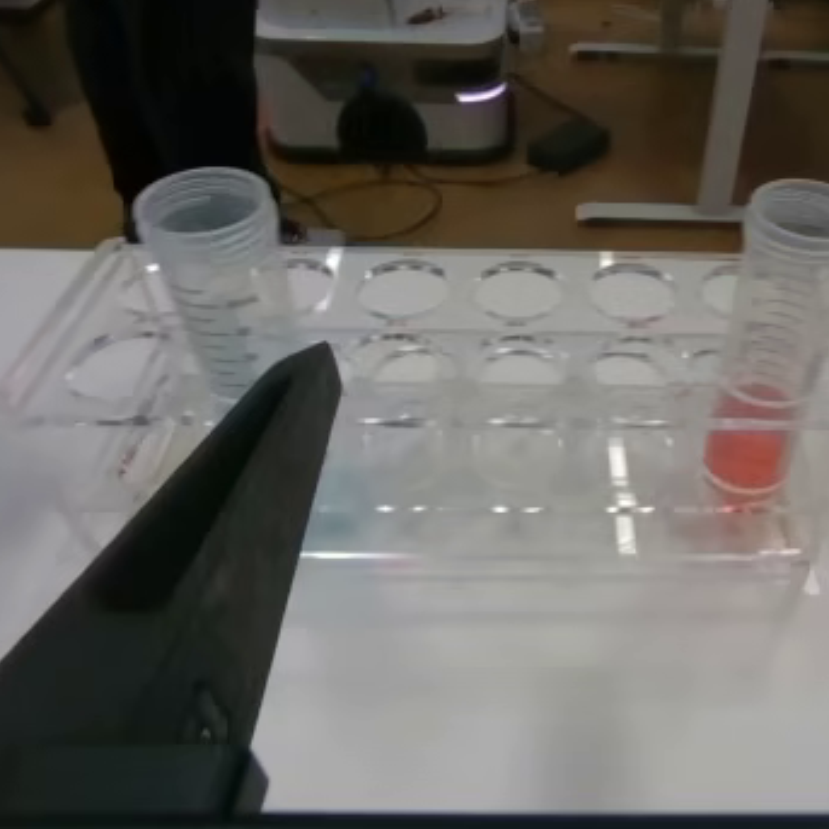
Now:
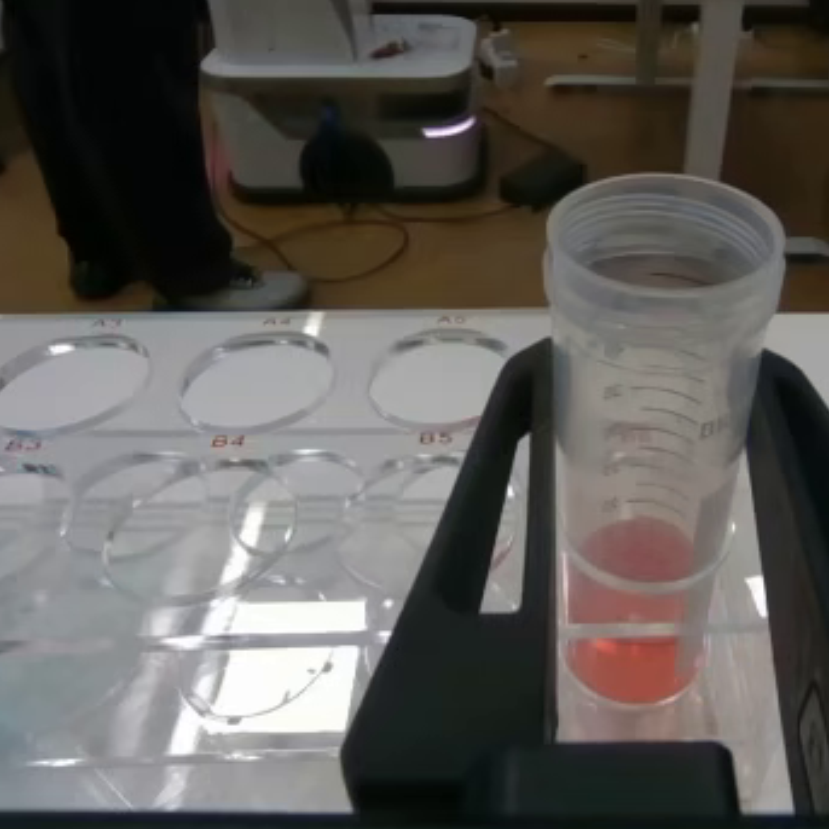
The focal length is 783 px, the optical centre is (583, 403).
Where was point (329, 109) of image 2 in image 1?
[368, 73]
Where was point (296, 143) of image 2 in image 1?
[334, 105]
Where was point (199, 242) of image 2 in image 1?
hidden
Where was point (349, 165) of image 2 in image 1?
[386, 127]
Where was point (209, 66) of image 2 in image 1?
[258, 29]
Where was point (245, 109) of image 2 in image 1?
[287, 71]
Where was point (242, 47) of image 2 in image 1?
[286, 9]
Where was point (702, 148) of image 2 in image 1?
[725, 121]
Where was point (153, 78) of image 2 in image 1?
[217, 42]
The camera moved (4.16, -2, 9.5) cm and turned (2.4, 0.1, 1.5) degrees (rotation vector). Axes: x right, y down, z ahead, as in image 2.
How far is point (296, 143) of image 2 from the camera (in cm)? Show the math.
In image 1: (334, 105)
Lens distortion: small
Corrected for the turn = (334, 105) rotated by (-2.4, -0.1, -1.5) degrees = (329, 148)
Parallax in x = 329 - 296 = 33 px
Pixels from centre = 329 - 583 = -254 px
Depth = (focal length * move right - pixels from centre * move ahead) / parallax = (783 * 4.16 - (-254) * 9.5) / 33 = (3257.28 - (-2413)) / 33 = 5670.28 / 33 = 171.8 cm
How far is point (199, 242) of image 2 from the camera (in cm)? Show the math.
In image 1: hidden, so can't triangulate
Depth by eye ~ 129.3 cm
